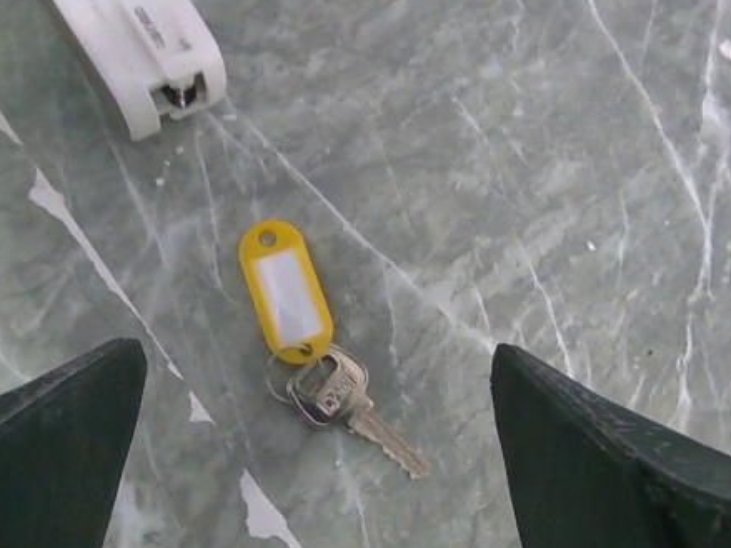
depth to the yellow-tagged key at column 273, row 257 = 8 inches.
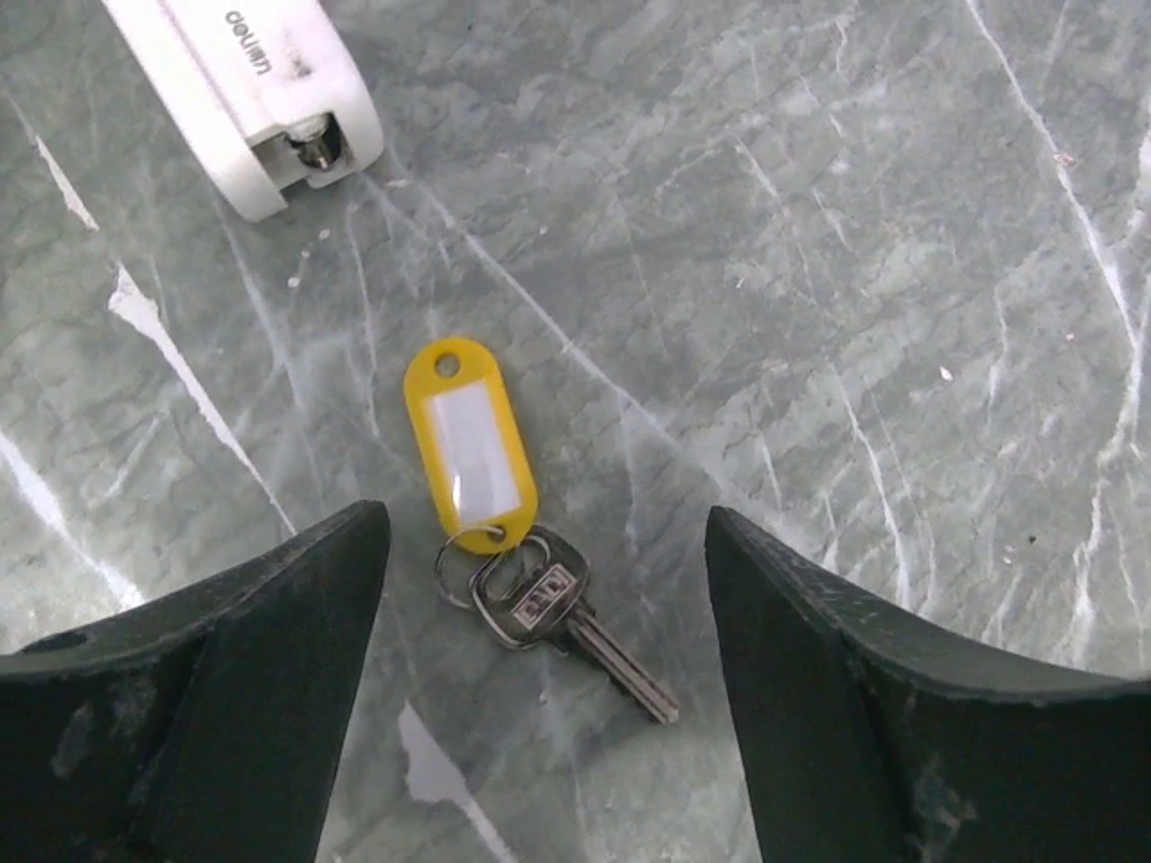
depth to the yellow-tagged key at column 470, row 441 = 6 inches.
